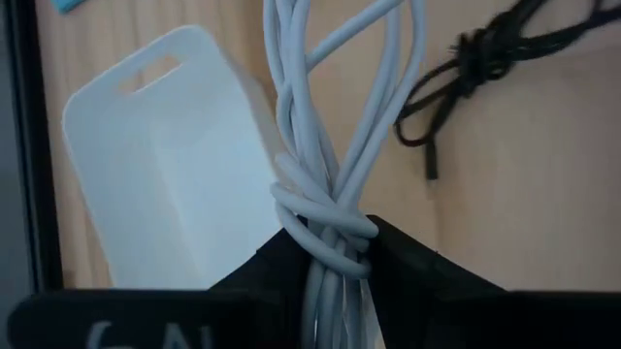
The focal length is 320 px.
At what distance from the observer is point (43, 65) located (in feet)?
1.112

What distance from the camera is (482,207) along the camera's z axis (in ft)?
0.747

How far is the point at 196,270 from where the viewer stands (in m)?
0.285

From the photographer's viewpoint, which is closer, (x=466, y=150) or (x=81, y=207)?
(x=466, y=150)

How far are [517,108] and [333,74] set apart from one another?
0.452ft

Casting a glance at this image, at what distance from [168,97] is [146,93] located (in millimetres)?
26

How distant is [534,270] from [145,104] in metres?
0.356

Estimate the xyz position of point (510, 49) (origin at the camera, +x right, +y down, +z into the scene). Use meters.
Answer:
(0.125, -0.081, 0.197)

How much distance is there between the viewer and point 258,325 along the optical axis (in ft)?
0.134

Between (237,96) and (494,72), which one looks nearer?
(494,72)

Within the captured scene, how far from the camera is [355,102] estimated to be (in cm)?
25.1

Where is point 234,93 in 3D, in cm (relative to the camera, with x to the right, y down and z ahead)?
(-6.9, -7.4, 27.7)

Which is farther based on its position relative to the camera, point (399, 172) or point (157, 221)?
point (157, 221)

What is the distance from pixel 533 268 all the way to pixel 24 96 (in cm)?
49.6

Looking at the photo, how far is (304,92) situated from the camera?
3.80 inches

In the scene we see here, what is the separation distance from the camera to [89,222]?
32.4cm

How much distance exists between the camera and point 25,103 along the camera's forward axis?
1.077 feet
